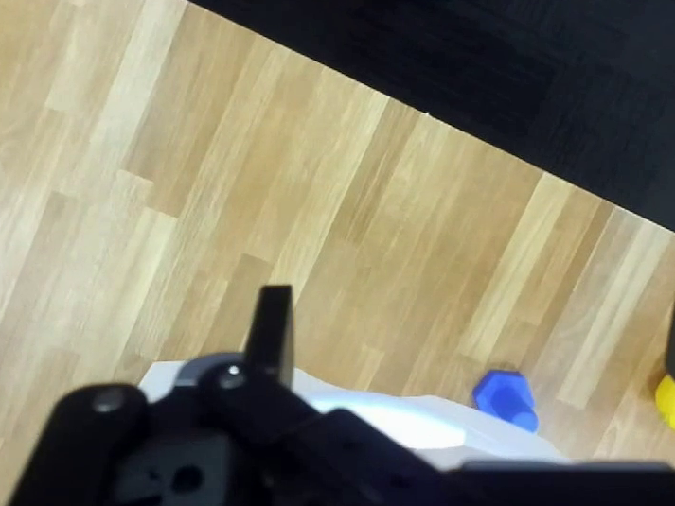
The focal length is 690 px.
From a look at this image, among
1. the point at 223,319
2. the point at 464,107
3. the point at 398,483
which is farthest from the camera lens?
the point at 464,107

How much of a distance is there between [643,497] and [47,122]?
504 millimetres

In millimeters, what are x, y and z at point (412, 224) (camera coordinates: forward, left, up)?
(543, -59, 23)

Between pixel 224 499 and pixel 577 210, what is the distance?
486 millimetres

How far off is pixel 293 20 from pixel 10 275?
33.02 inches

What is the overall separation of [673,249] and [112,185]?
1.466 ft

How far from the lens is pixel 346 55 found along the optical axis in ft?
4.095

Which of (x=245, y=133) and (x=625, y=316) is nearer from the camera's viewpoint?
(x=245, y=133)

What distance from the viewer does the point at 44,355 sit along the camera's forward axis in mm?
543

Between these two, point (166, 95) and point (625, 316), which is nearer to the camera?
point (166, 95)

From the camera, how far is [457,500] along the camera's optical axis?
0.262ft

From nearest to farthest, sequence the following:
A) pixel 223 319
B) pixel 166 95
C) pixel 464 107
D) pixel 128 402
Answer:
pixel 128 402
pixel 166 95
pixel 223 319
pixel 464 107

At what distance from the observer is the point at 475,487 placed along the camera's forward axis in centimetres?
8.7

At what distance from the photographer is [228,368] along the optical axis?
0.117m

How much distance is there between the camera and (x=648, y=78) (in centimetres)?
130.2

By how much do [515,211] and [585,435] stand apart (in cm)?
20.4

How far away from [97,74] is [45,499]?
46.5cm

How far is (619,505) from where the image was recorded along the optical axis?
0.089 meters

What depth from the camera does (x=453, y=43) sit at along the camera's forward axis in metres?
1.259

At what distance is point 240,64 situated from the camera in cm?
51.0

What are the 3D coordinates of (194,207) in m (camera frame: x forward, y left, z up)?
(0.528, 0.108, 0.035)

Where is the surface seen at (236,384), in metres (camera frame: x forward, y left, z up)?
(0.114, 0.016, -0.021)
